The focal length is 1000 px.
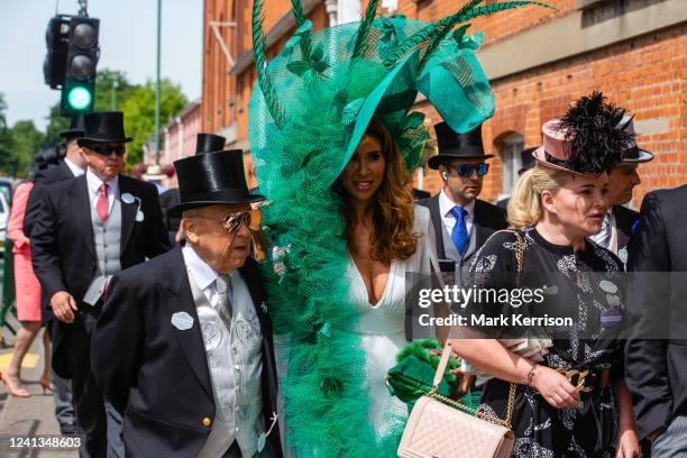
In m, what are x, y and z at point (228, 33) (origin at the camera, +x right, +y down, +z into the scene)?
(-4.87, -8.30, 42.31)

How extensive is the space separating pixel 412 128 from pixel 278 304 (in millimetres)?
1011

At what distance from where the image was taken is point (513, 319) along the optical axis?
12.7 feet

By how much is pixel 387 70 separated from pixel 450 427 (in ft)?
5.04

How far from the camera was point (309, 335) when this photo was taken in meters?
4.19

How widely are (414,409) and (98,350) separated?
1.27m

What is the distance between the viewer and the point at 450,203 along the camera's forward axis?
6828 millimetres

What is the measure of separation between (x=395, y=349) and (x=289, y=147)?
967 mm

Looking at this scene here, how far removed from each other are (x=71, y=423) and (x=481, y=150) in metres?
3.79

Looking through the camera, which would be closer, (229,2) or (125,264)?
(125,264)

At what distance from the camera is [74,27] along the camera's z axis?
40.7 feet

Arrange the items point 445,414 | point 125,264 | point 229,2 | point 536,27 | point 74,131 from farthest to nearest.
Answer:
point 229,2
point 536,27
point 74,131
point 125,264
point 445,414

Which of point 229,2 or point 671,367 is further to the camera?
point 229,2

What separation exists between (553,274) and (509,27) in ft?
28.6

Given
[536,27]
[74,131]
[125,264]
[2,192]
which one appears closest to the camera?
[125,264]

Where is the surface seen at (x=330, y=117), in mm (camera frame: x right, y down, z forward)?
(-54, -469, 4195)

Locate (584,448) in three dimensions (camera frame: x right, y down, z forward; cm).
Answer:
(92, 84, 380)

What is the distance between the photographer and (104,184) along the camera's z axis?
682 centimetres

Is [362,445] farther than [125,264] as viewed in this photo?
No

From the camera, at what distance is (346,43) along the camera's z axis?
434 centimetres

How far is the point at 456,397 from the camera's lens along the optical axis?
4.16 m

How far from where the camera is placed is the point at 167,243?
7.02 meters

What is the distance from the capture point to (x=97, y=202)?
6.78 m
